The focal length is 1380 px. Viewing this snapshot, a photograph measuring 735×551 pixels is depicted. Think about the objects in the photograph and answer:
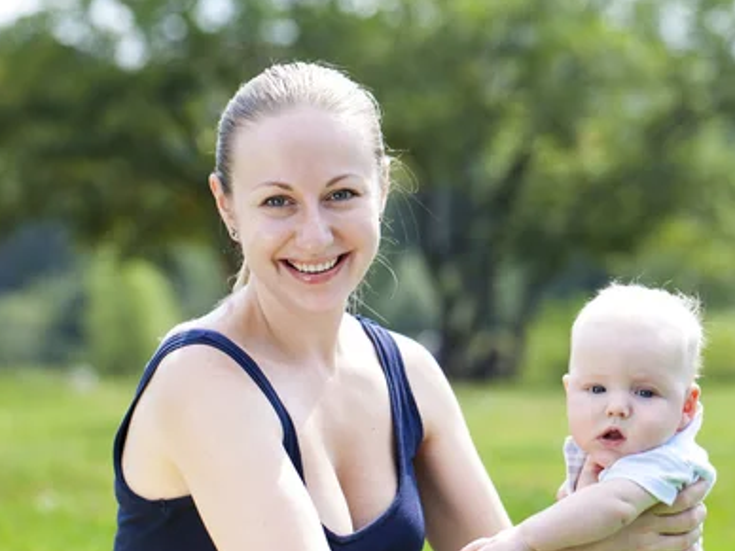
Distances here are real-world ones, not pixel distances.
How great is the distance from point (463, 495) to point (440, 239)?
87.3 ft

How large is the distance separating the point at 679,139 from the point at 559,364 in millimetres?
5079

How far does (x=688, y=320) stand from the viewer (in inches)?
101

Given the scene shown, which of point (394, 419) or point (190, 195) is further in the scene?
point (190, 195)

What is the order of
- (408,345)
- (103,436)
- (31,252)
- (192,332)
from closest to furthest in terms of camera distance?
(192,332) → (408,345) → (103,436) → (31,252)

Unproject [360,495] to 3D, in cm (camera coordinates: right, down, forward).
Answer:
(-1, 43, 271)

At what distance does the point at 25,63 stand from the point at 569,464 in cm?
2159

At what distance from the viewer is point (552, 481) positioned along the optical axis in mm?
9386

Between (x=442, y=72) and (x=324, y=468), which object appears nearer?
(x=324, y=468)

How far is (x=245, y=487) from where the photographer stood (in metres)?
2.37

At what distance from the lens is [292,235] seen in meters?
2.58

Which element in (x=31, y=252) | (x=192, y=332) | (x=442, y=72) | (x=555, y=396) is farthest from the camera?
(x=31, y=252)

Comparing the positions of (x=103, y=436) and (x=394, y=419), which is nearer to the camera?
(x=394, y=419)

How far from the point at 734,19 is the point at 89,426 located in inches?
632

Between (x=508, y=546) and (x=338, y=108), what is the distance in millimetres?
860

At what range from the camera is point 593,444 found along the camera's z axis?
8.30ft

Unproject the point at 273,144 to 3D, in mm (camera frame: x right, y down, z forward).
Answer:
(-171, -238, 2541)

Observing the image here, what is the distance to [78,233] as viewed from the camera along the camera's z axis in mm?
26084

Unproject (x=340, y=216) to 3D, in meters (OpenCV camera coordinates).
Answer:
(-0.05, -0.11, 2.61)

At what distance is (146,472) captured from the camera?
2534 mm

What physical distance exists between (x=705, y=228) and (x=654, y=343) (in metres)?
25.5

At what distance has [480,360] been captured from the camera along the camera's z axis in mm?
29456

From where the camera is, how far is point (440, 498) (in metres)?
3.04
